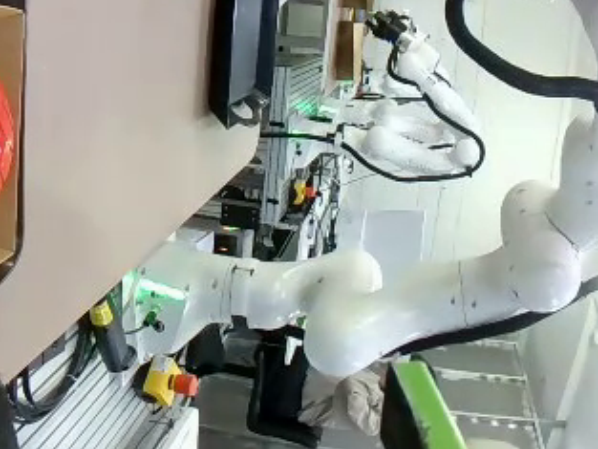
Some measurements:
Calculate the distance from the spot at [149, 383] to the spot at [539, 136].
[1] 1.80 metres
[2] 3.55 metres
[2]

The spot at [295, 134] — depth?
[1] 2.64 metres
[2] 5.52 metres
[1]

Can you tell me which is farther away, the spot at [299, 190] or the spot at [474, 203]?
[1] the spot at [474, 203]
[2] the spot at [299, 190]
[1]

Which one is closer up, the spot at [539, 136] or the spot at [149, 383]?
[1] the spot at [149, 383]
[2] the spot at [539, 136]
[1]

